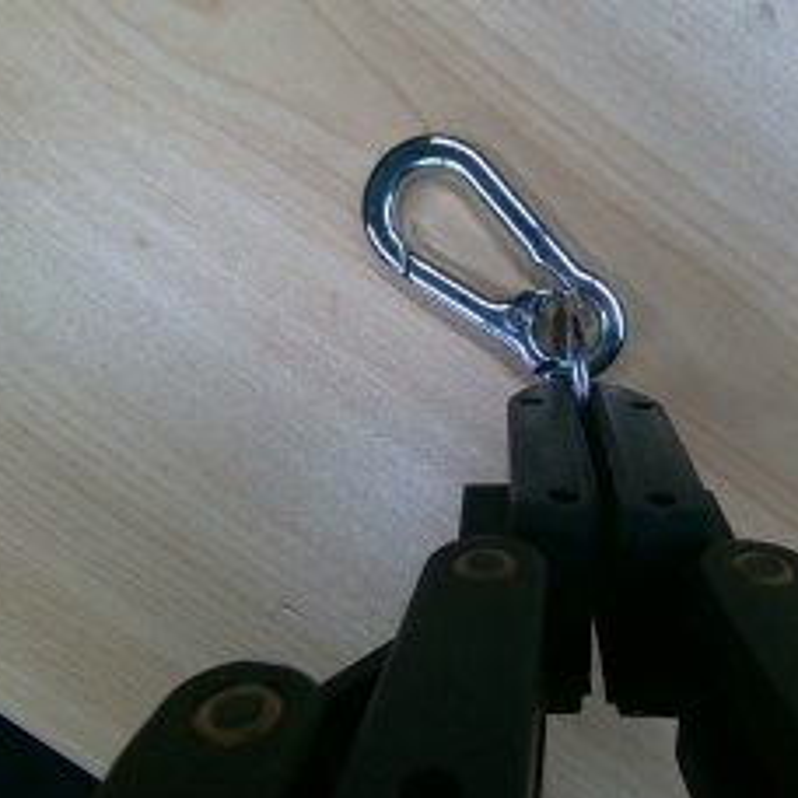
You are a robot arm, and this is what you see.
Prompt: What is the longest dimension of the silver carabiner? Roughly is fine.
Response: 5 cm

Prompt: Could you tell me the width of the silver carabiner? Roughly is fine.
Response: 2 cm

